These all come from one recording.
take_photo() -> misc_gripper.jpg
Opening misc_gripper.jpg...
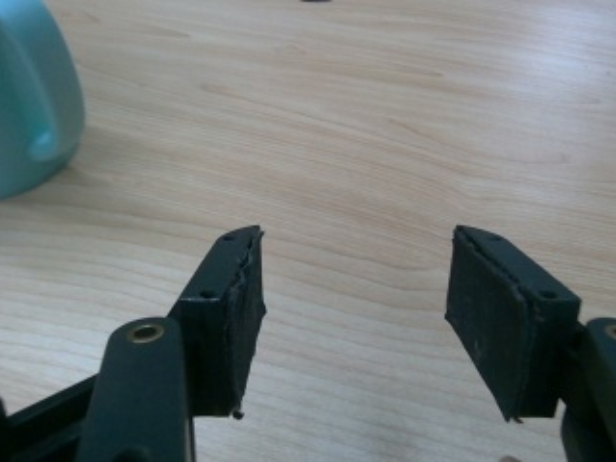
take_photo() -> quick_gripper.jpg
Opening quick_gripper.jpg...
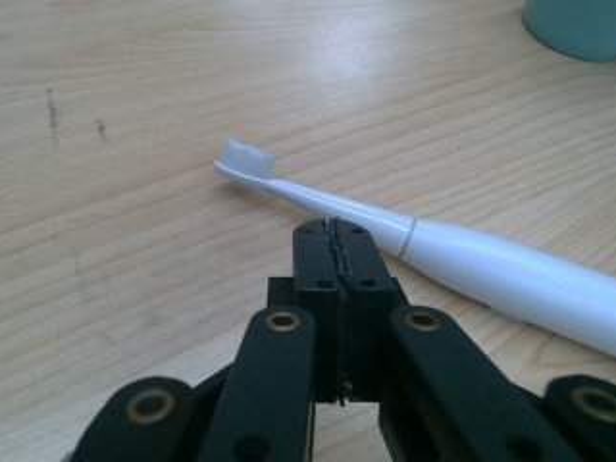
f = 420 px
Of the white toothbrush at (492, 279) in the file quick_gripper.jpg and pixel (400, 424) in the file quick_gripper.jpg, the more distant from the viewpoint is the white toothbrush at (492, 279) in the file quick_gripper.jpg.
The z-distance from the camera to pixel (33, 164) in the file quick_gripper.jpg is 17.8 cm.
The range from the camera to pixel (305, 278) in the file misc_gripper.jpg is 17.4 cm.
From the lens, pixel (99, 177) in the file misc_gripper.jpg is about 20.9 cm away.
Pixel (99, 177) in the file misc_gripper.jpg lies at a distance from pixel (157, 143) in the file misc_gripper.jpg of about 3.5 cm.
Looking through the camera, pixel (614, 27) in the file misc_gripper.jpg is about 31.0 cm away.
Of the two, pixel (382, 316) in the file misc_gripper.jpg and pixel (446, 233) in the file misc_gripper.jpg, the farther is pixel (446, 233) in the file misc_gripper.jpg.
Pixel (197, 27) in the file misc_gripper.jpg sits 30.3 cm from the camera.
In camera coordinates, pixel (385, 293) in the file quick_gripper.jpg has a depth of 7.0 cm.
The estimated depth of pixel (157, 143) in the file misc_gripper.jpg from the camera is 22.5 cm.
